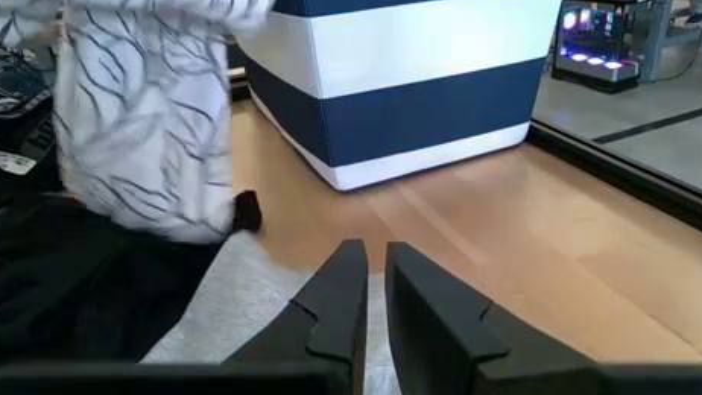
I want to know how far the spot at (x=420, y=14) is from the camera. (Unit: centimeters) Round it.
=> 40 centimeters
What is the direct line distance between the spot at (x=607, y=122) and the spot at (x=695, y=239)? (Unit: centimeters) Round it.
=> 285 centimeters
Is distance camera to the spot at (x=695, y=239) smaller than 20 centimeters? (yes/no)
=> no
